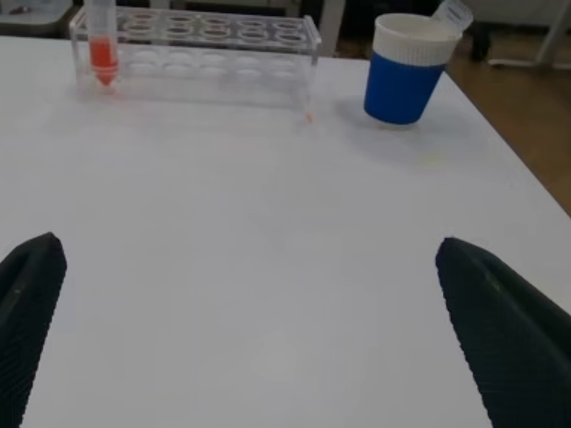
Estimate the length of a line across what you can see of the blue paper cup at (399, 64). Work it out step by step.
Physical size ≈ 6.6 cm
Edge pixels: (373, 51), (436, 82)
Size in the image = √((436 - 373)² + (82 - 51)²) = 70 px
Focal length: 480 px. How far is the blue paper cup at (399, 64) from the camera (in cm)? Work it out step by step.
Depth = focal length · physical size / size in the image = 480 · 6.6 / 70 = 45.3 cm
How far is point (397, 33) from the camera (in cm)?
42.9
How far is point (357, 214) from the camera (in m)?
0.39
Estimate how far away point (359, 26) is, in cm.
290.0
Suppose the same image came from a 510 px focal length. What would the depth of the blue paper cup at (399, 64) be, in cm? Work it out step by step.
Depth = focal length · physical size / size in the image = 510 · 6.6 / 70 = 48.1 cm
